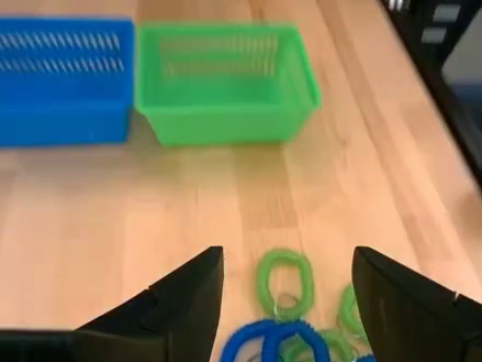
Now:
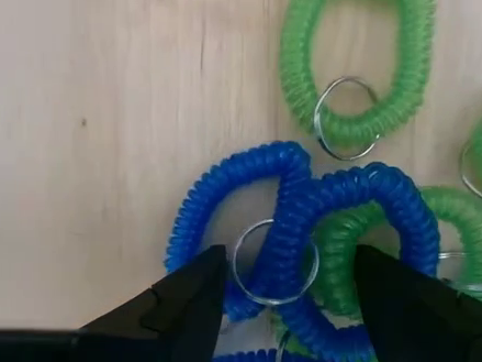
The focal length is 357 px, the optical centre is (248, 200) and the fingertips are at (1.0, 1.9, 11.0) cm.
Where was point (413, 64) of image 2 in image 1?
[308, 287]
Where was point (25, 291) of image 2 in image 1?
out of view
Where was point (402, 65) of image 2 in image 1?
[304, 288]
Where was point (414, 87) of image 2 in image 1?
[310, 295]
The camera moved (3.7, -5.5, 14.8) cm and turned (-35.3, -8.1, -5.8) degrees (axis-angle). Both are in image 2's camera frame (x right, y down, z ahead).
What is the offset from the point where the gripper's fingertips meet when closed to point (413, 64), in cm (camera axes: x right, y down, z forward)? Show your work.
Same point in image 1: (308, 287)
Lens distortion: small
With the camera's turn undone = (308, 287) rotated by (35.3, 8.1, 5.8) degrees = (369, 67)
Shift in x = 369 - 413 = -44 px
Pixels from centre = 369 - 248 = 121 px
Depth = (focal length * move right - pixels from centre * move ahead) / shift = (357 * 3.7 - 121 * 14.8) / (-44) = (1320.9 - 1790.8) / (-44) = -469.9 / (-44) = 10.7 cm
Right of the camera = (x - centre x) * depth / focal length = (413 - 248) * 10.7 / 357 = 4.9 cm
Down from the camera = (y - centre y) * depth / focal length = (64 - 200) * 10.7 / 357 = -4.1 cm
From the fingertips = (right, down, depth) - fingertips = (4.9, -4.1, 10.7) - (1.0, 1.9, 11.0) = (3.9, -6.0, -0.3) cm
Is that point where the fingertips would close? no
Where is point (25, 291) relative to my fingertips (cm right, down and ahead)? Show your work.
Same point in image 1: out of view, so can't triangulate
Estimated depth ~ 11.7 cm
Right of the camera = (x - centre x) * depth / focal length = (25 - 248) * 11.7 / 357 = -7.3 cm
Down from the camera = (y - centre y) * depth / focal length = (291 - 200) * 11.7 / 357 = 3.0 cm
From the fingertips = (right, down, depth) - fingertips = (-7.3, 3.0, 11.7) - (1.0, 1.9, 11.0) = (-8.3, 1.1, 0.7) cm
Is that point where the fingertips would close? no
